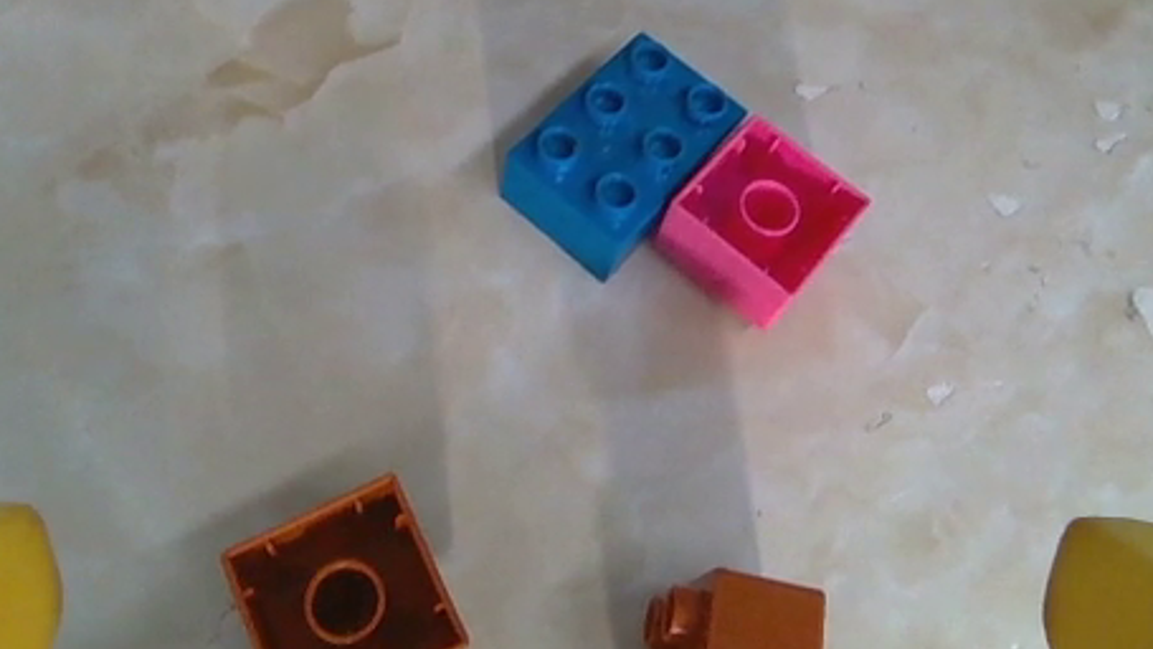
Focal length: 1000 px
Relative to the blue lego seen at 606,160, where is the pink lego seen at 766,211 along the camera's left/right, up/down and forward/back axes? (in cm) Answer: right 3.4; down 1.1; back 0.2
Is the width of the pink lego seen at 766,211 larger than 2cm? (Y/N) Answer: Y
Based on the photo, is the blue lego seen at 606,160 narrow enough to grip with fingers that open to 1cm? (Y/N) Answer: N
